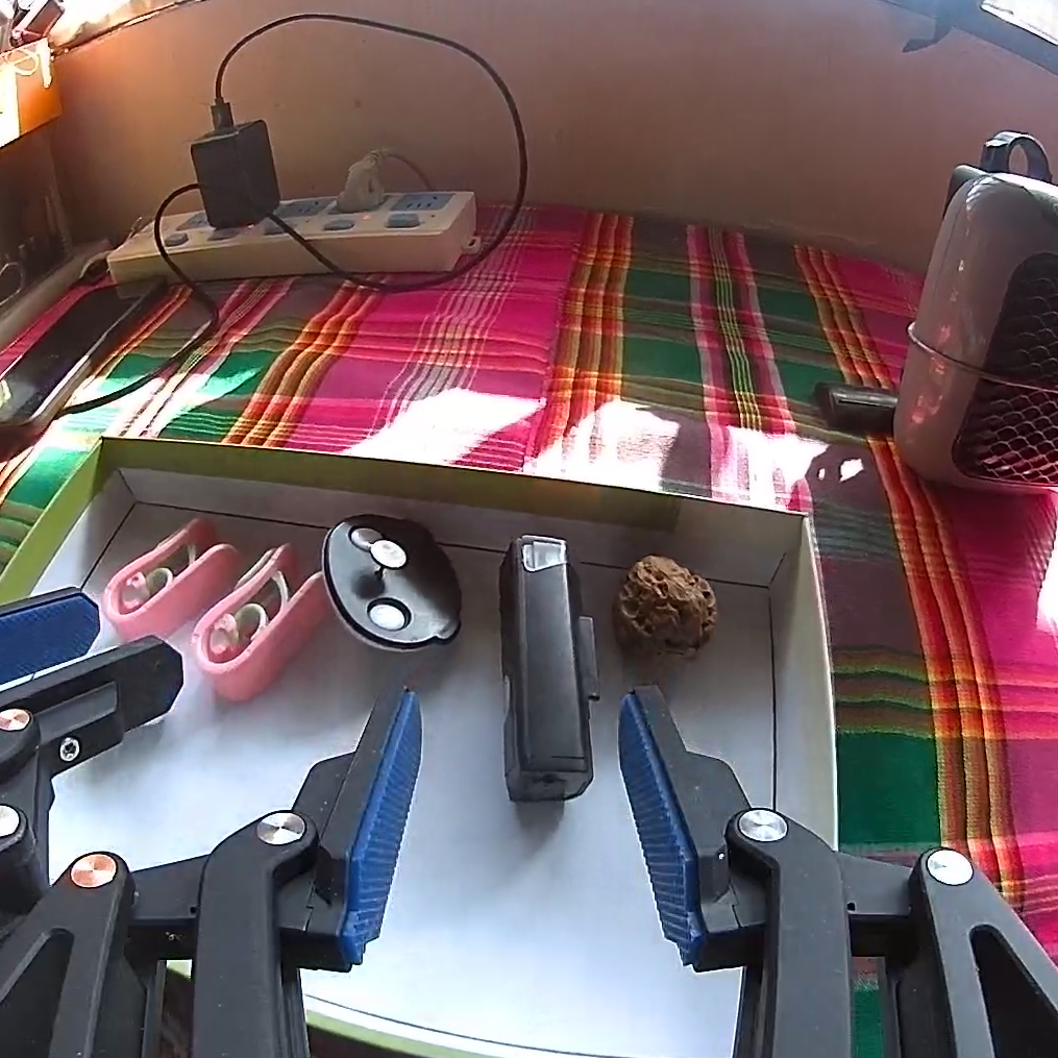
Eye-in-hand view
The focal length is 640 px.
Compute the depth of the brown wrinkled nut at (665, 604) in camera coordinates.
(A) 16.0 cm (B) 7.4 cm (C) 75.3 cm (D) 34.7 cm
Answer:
(A)
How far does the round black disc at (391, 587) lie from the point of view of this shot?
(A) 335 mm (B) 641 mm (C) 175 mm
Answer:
(C)
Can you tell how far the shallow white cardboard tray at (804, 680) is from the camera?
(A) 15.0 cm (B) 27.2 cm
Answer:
(A)
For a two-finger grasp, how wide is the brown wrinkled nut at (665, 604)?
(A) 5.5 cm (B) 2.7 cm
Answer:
(B)
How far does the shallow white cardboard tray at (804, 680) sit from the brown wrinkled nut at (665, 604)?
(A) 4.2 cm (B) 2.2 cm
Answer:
(A)
